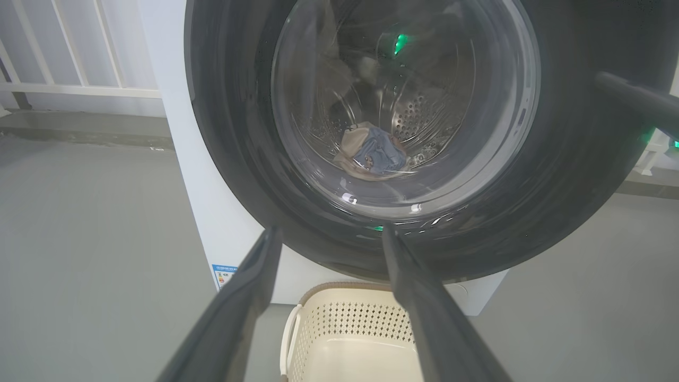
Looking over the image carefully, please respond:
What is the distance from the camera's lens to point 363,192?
444 millimetres

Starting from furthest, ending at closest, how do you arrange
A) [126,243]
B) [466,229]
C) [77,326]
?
[126,243]
[77,326]
[466,229]

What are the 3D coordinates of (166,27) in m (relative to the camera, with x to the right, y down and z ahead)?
(-0.209, -0.214, 0.298)

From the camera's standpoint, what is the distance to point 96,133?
1.149 m

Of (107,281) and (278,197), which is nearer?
(278,197)

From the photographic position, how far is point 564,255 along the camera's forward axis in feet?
2.754

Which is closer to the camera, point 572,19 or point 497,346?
point 572,19

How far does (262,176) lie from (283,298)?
316 mm

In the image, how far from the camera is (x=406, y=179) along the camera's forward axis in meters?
0.450

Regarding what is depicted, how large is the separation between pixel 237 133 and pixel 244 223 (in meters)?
0.171

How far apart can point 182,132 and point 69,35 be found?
4.248ft

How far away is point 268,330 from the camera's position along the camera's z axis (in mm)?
554

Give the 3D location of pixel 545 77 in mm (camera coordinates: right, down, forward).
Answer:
(242, -151, 296)

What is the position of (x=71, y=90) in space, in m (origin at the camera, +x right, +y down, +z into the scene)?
(-1.296, -0.552, 1.165)

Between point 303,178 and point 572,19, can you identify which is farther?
point 303,178

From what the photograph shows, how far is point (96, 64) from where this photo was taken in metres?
1.097

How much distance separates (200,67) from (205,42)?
0.086ft

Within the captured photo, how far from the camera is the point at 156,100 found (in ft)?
3.941

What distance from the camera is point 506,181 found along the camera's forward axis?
35.9 cm

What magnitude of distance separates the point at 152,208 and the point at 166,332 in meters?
0.498

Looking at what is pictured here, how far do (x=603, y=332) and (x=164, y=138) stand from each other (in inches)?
65.87

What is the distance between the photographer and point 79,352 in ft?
1.559

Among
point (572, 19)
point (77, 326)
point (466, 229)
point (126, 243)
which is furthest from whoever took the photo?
point (126, 243)
